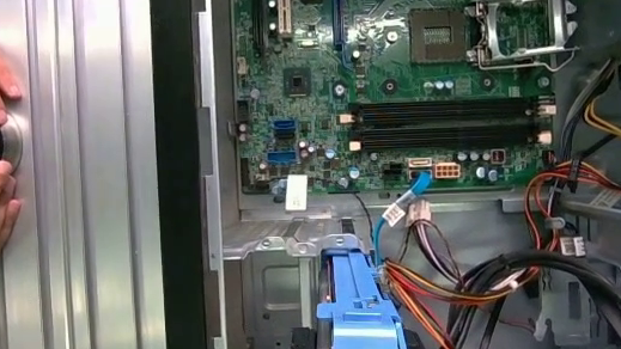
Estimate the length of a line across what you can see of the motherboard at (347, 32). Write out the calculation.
Real size ≈ 24.1 cm
Edges: (235, 36), (550, 27)
Size in pixels = √((550 − 235)² + (36 − 27)²) = 315 px
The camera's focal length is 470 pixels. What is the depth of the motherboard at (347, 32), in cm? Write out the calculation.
Depth = focal length × real size ÷ size in pixels = 470 × 24.1 ÷ 315 = 36.0 cm
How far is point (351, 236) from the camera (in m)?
0.248
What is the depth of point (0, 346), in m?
0.401
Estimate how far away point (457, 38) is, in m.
0.362
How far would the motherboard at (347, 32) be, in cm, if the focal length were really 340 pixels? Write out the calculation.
Depth = focal length × real size ÷ size in pixels = 340 × 24.1 ÷ 315 = 26.0 cm
